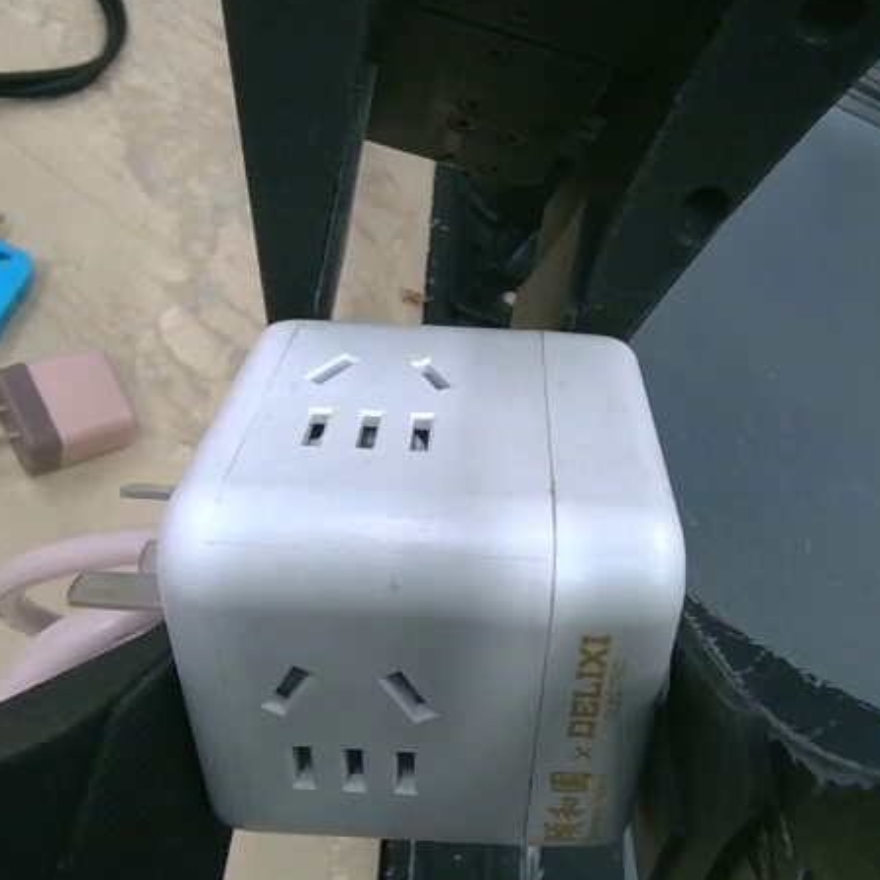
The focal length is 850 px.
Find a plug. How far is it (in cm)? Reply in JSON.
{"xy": [421, 541], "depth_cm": 8.8}
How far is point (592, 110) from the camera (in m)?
0.15
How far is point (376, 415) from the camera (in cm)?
10.4
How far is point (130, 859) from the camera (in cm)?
8.6
